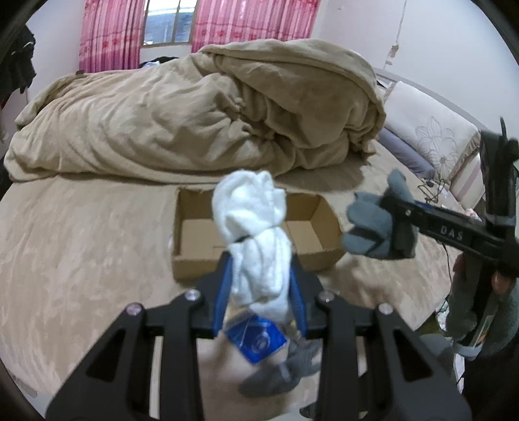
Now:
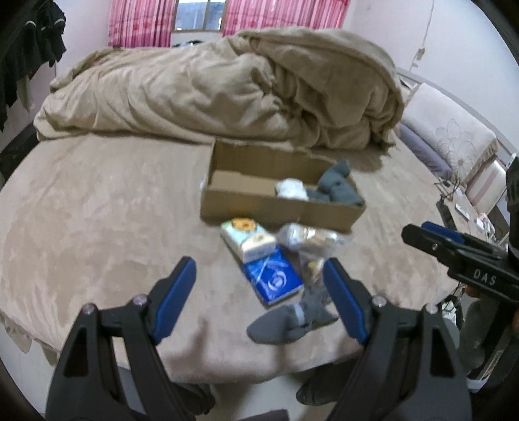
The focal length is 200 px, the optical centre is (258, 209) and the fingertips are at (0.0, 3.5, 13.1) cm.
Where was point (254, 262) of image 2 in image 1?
[235, 328]
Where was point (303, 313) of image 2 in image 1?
[289, 373]
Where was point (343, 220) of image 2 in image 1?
[326, 263]
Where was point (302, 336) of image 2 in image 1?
[293, 387]
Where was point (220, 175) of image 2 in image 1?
[189, 225]
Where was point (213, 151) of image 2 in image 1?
[178, 201]
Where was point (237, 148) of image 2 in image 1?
[204, 194]
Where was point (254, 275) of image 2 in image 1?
[237, 340]
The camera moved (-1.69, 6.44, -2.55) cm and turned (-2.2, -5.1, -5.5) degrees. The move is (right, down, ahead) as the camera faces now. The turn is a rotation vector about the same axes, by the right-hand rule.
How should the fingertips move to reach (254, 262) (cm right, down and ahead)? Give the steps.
In image 1: (235, 328)
Lens distortion: too large to triangulate
Estimated depth: about 23.9 cm
Right of the camera: about -0.4 cm
Down from the camera: about 6.5 cm
From the fingertips = (right, down, depth) - fingertips = (-0.4, 6.5, 23.9) - (0.0, 3.5, 13.1) = (-0.4, 3.0, 10.8) cm
Between the fingers? no
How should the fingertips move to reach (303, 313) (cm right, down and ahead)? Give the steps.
In image 1: (289, 373)
Lens distortion: too large to triangulate
Estimated depth: about 19.1 cm
Right of the camera: about 5.0 cm
Down from the camera: about 11.3 cm
From the fingertips = (right, down, depth) - fingertips = (5.0, 11.3, 19.1) - (0.0, 3.5, 13.1) = (5.0, 7.8, 6.0) cm
Between the fingers? no
